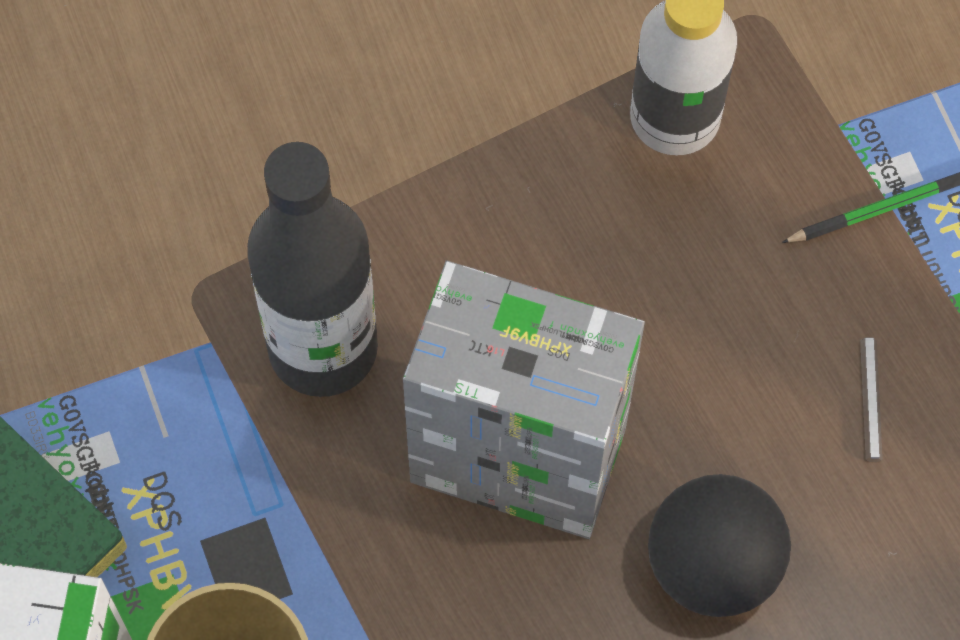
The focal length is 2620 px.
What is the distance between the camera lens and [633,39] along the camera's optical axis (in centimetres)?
251.3

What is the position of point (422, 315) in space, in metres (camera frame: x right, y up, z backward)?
(-0.031, 0.002, -1.427)

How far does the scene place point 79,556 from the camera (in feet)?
4.435

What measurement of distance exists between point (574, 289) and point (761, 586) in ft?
0.687

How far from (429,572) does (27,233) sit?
115.4 cm

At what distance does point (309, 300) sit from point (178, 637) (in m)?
0.179

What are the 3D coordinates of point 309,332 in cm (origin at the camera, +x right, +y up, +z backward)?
(-8.6, -0.6, -131.7)

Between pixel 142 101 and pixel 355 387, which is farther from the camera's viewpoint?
pixel 142 101

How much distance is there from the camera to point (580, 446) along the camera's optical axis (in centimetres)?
124.4

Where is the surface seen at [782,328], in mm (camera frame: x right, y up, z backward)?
(165, -5, -1425)

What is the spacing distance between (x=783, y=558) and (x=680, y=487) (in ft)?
0.208

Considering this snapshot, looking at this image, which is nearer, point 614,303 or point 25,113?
point 614,303

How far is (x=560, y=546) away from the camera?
4.530ft

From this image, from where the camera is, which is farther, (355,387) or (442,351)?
(355,387)

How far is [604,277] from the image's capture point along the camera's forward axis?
1435 millimetres

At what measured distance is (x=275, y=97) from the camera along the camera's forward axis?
2490 millimetres

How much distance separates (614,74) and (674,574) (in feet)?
4.051

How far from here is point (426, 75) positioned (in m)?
2.499

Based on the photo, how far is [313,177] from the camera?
3.948ft

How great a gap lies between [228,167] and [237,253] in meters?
0.088

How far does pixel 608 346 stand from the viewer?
4.078 feet

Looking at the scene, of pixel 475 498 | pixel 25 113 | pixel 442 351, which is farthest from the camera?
pixel 25 113

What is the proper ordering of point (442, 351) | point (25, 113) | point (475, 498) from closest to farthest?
point (442, 351) < point (475, 498) < point (25, 113)
